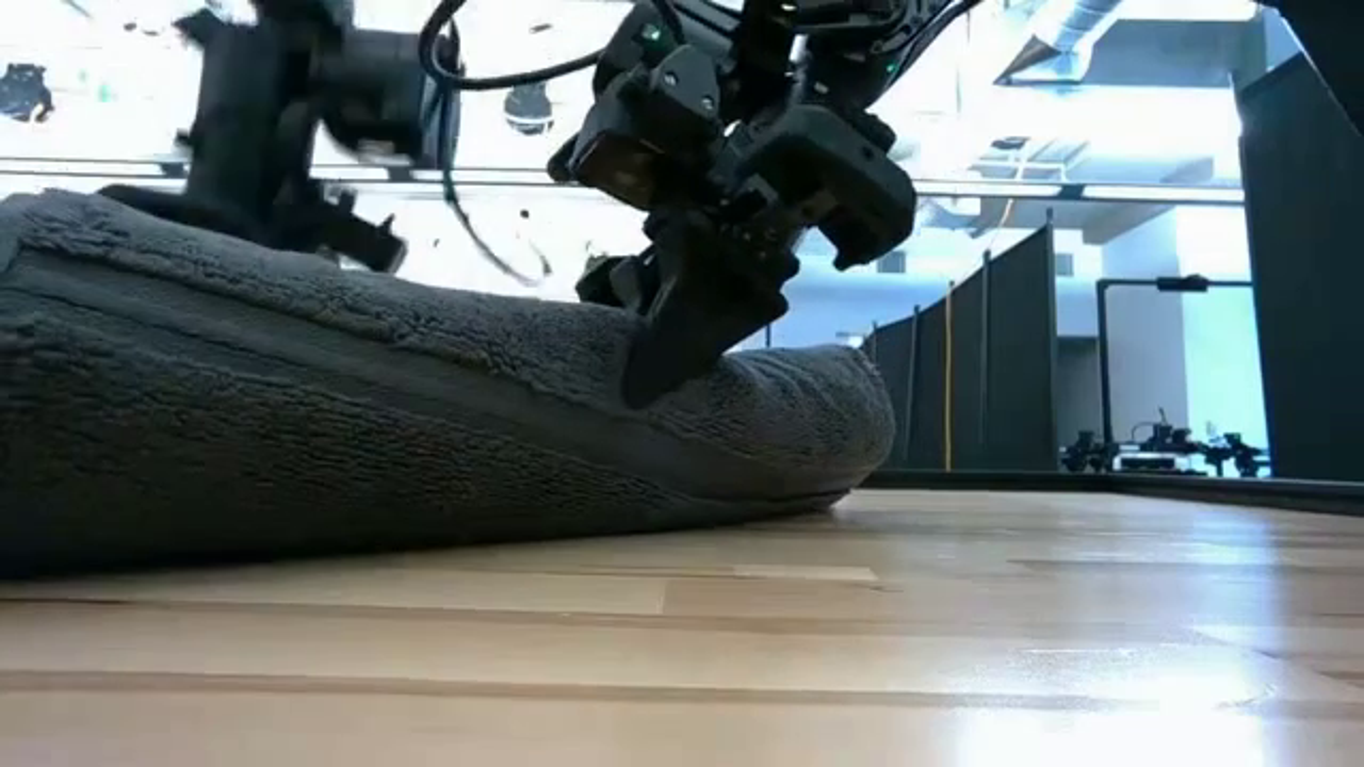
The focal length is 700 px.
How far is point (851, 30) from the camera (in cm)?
34.5
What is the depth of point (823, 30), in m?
0.339
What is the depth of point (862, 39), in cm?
34.5
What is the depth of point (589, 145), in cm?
29.6
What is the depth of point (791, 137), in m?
0.232
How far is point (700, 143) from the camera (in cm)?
29.6
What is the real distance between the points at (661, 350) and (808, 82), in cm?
17.4
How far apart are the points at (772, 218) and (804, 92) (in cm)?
11.2
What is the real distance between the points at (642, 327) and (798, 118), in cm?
10.7
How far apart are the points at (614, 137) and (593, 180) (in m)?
0.033
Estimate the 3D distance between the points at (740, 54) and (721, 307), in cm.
14.4
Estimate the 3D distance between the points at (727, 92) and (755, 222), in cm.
10.5
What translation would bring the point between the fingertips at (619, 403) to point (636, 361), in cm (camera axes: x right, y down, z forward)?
0.7, -1.7, -0.4
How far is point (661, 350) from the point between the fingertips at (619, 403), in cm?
2.7
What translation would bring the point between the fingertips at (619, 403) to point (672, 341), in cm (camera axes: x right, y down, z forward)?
2.1, -2.5, 0.2
